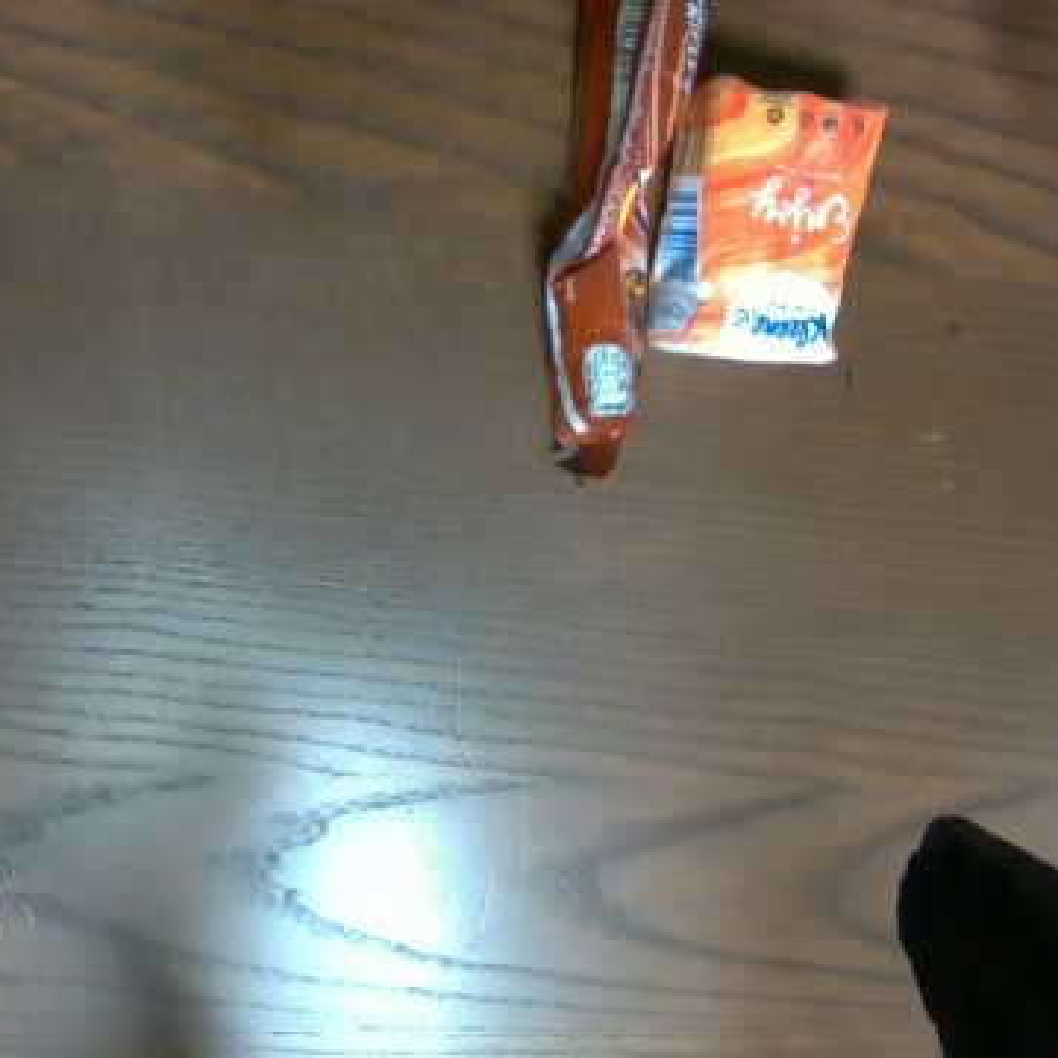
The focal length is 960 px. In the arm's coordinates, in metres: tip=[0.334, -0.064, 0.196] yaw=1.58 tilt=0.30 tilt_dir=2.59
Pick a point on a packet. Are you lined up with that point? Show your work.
Packet: at (774, 157)
Where the gripper would land: (335, 507)
Gap right in the picture ≈ 0.118 m
Gap up in the picture ≈ 0.100 m
Picture right, in the arm's axes = (cos(yaw), sin(yaw)) = (cos(1.58), sin(1.58)) = (-0.009, 1.000)
Picture up, in the arm's axes = (-sin(yaw), cos(yaw)) = (-1.000, -0.009)
Move = gap right × picture right + gap up × picture up = 0.118 × (-0.009, 1.000) + 0.100 × (-1.000, -0.009) = (-0.101, 0.117) m
New position = tip + move = (0.334, -0.064) + (-0.101, 0.117) = (0.233, 0.053) m
Length of the move = √((-0.101)² + 0.117²) = 0.155 m
Lined up (within 0.02 m)? 0.155 ≥ 0.02, so no
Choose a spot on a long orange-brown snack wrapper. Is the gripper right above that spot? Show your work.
Long orange-brown snack wrapper: at (609, 204)
Where the gripper would land: (335, 507)
Gap right in the picture ≈ 0.072 m
Gap up in the picture ≈ 0.086 m
Picture right, in the arm's axes = (cos(yaw), sin(yaw)) = (cos(1.58), sin(1.58)) = (-0.009, 1.000)
Picture up, in the arm's axes = (-sin(yaw), cos(yaw)) = (-1.000, -0.009)
Move = gap right × picture right + gap up × picture up = 0.072 × (-0.009, 1.000) + 0.086 × (-1.000, -0.009) = (-0.087, 0.071) m
New position = tip + move = (0.334, -0.064) + (-0.087, 0.071) = (0.247, 0.007) m
Length of the move = √((-0.087)² + 0.071²) = 0.112 m
Lined up (within 0.02 m)? 0.112 ≥ 0.02, so no
